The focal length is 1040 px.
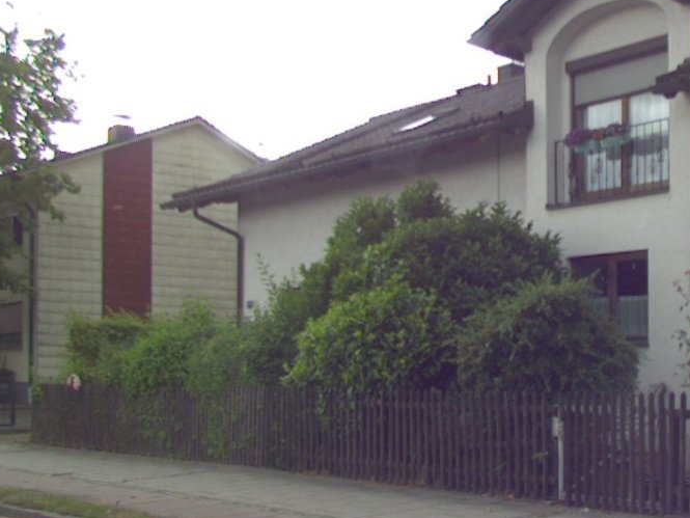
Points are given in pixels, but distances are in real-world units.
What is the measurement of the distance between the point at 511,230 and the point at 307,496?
4.94 meters

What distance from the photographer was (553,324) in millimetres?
10055

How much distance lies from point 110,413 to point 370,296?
239 inches

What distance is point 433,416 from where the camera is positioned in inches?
421

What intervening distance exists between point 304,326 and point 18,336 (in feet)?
62.9

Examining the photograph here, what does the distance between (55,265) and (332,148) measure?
1266cm

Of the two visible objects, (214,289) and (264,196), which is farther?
(214,289)

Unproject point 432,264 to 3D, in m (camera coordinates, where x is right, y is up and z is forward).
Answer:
(1.10, -0.06, 12.94)

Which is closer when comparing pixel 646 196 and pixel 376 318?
pixel 376 318

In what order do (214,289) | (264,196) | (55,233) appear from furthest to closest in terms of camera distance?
(214,289) > (55,233) > (264,196)

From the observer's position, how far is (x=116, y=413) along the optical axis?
16101mm

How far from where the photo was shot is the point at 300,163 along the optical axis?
20740mm

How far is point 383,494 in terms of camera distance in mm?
10477

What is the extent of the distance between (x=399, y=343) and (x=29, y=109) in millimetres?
21240

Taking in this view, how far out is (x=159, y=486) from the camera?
12.0 meters

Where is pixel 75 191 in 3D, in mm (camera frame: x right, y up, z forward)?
(-6614, 1591, 27943)

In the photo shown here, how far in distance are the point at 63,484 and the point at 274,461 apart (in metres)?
2.43

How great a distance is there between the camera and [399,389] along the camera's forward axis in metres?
11.2

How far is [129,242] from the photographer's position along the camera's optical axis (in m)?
32.3

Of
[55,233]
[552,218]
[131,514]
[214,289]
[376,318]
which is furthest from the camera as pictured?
[214,289]

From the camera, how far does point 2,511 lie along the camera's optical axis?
35.0 ft

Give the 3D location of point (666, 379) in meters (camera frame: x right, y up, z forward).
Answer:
(4.17, -1.50, 12.96)

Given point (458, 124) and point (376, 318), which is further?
point (458, 124)
